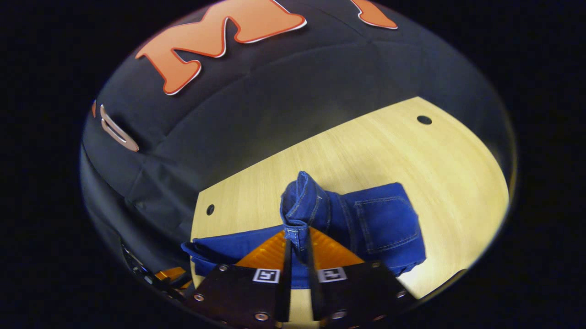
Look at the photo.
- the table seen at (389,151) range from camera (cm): 33
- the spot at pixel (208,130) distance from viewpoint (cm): 34
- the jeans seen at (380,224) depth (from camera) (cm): 21
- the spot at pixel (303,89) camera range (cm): 32
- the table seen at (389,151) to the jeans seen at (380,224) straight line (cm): 23
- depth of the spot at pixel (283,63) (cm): 24
